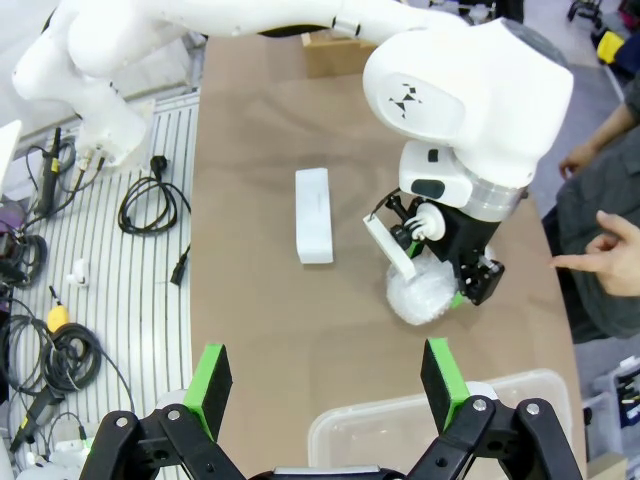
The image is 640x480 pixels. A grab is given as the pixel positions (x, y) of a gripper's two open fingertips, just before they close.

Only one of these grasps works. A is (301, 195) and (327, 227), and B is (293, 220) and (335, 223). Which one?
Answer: B

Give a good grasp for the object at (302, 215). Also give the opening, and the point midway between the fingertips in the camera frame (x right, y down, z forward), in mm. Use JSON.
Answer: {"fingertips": [[292, 218], [337, 215]], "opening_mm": 66, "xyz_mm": [-9, -46, 535]}

